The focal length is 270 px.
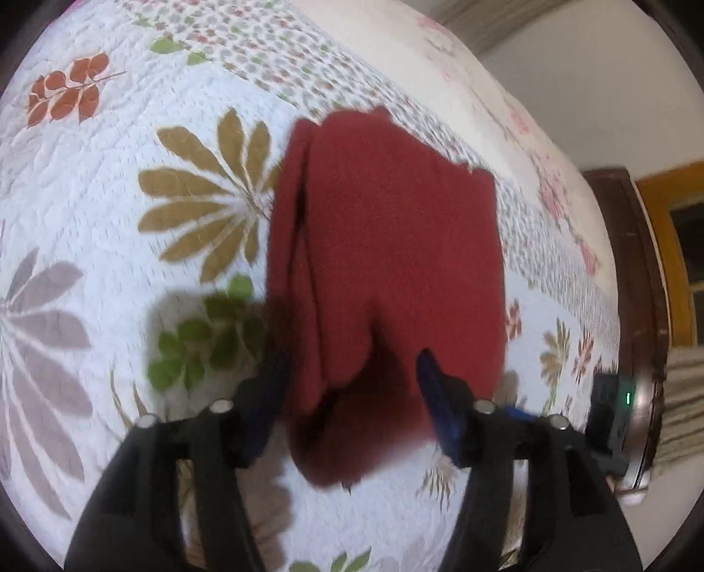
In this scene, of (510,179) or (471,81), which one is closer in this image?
(510,179)

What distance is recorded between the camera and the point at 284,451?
0.544ft

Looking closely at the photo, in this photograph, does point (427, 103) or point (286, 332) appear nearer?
point (286, 332)

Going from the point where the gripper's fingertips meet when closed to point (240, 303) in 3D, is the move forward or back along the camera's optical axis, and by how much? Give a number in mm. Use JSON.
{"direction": "forward", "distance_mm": 35}

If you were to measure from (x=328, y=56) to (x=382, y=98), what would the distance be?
0.087 meters

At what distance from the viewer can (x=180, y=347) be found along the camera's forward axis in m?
0.137

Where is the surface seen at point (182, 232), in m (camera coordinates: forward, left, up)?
(0.146, 0.109, 0.036)

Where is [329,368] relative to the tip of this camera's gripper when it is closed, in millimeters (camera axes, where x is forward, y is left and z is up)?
(49, 16, -20)

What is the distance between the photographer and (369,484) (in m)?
0.196

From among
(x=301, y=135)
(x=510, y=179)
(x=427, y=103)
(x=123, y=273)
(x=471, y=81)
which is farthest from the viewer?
(x=471, y=81)

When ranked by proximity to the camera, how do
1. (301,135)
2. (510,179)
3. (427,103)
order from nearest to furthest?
1. (301,135)
2. (427,103)
3. (510,179)

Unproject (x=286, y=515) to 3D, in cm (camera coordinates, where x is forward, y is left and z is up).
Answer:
(15.1, 5.2, -17.8)

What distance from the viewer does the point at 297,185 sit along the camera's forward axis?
18.5cm

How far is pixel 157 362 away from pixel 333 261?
0.445ft

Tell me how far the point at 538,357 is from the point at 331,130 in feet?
1.558

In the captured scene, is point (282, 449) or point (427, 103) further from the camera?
point (427, 103)

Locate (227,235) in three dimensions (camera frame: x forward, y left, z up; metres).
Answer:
(0.165, 0.084, 0.036)

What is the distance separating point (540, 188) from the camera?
0.557 meters

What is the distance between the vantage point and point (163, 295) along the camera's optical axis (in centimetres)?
13.5

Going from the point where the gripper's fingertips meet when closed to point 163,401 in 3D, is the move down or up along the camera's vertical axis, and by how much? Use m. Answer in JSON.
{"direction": "down", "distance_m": 0.033}

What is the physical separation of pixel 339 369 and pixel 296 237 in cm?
9.6

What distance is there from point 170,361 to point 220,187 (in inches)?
4.73

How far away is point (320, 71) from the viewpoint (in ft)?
0.741

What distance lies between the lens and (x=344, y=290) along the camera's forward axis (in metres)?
0.187

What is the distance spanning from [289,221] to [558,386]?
1.961 feet

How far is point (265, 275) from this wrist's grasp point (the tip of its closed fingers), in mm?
88

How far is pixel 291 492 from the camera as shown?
160 mm
